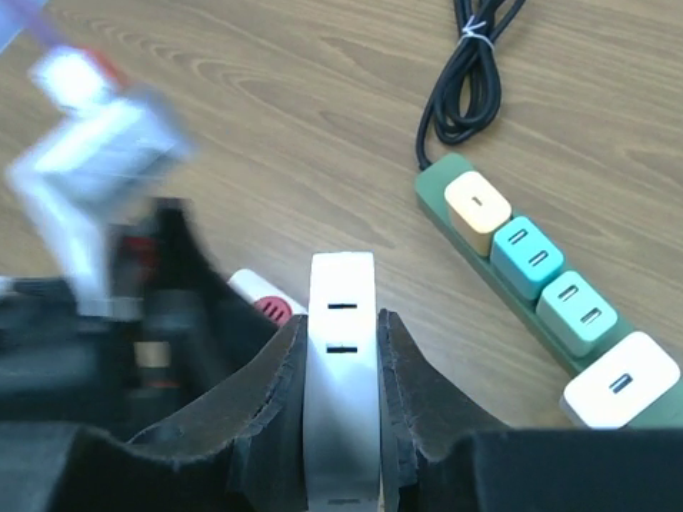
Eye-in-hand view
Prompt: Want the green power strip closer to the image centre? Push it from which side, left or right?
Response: right

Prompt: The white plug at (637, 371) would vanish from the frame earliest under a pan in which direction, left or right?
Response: left

